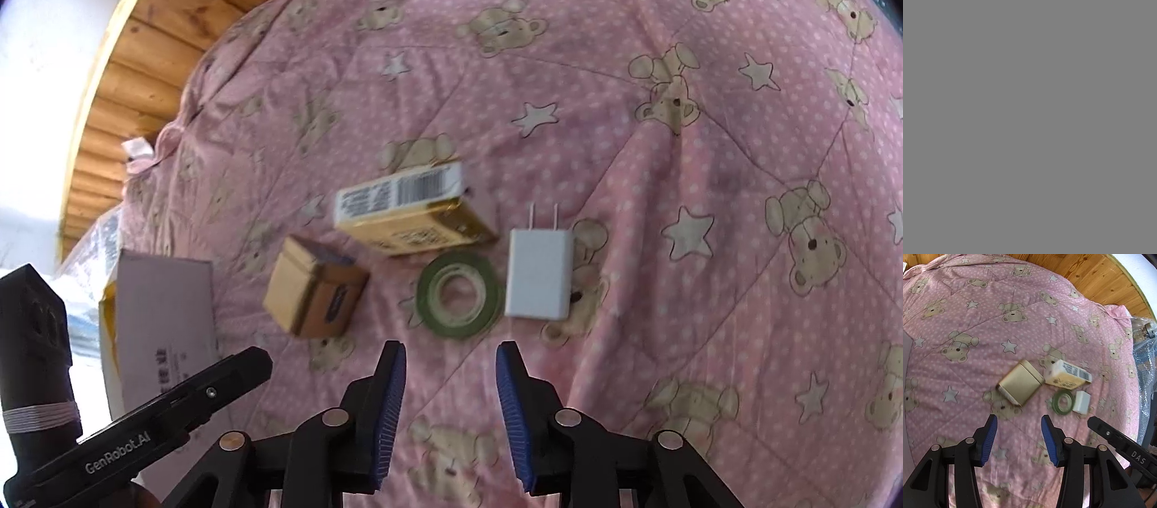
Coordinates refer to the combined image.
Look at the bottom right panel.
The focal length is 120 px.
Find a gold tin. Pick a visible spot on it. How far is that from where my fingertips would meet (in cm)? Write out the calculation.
Where the fingertips would meet: pixel (1018, 417), depth ~ 13.1 cm
Gold tin: pixel (1020, 384), depth ~ 15.4 cm
Forward = object depth - fingertip depth = 15.4 - 13.1 = 2.3 cm
Right of the fingertips ~ 0.2 cm
Down from the fingertips ~ -3.7 cm
Total distance = sqrt(forward**2 + right**2 + down**2) = sqrt(2.3**2 + 0.2**2 + (-3.7)**2) = 4.4 cm
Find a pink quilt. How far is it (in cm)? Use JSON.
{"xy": [980, 318], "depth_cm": 19.2}
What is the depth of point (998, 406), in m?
0.186
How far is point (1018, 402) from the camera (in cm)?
15.1
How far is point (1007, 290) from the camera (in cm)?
20.7
